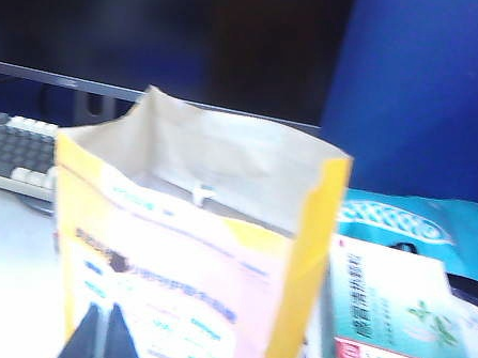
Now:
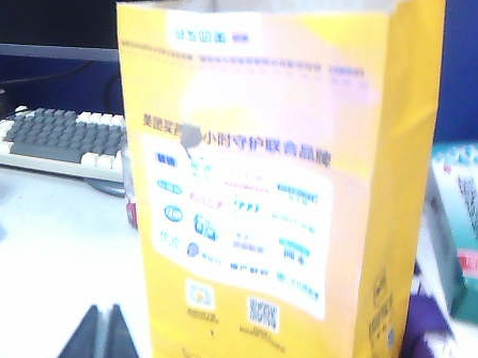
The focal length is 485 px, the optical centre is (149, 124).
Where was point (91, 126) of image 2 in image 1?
[24, 135]
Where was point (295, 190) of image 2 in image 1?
[205, 328]
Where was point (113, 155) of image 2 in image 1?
[44, 173]
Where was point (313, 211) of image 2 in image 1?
[218, 347]
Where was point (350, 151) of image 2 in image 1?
[251, 318]
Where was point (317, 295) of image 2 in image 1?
out of view
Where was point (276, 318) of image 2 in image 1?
out of view
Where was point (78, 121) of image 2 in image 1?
[11, 126]
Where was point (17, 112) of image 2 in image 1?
out of view
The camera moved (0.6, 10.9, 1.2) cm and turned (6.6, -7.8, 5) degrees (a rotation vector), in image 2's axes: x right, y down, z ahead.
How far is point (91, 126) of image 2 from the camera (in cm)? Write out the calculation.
Same point in image 1: (24, 135)
Lens distortion: small
With the camera's turn undone = (24, 135) rotated by (-6.6, 7.8, -5) degrees = (95, 198)
Shift in y = 198 − 126 = 72 px
Pixels from centre = 198 − 124 = 74 px
Depth = (focal length × move down − pixels from centre × move ahead) ÷ shift = (485 × 10.9 − 74 × 1.2) ÷ 72 = (5286.5 − 88.8) ÷ 72 = 5197.7 ÷ 72 = 72.2 cm
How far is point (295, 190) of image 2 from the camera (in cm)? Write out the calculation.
Same point in image 1: (205, 328)
Lens distortion: small
With the camera's turn undone = (205, 328) rotated by (-6.6, 7.8, -5) degrees = (301, 395)
Shift in y = 395 − 190 = 205 px
Pixels from centre = 395 − 124 = 271 px
Depth = (focal length × move down − pixels from centre × move ahead) ÷ shift = (485 × 10.9 − 271 × 1.2) ÷ 205 = (5286.5 − 325.2) ÷ 205 = 4961.3 ÷ 205 = 24.2 cm
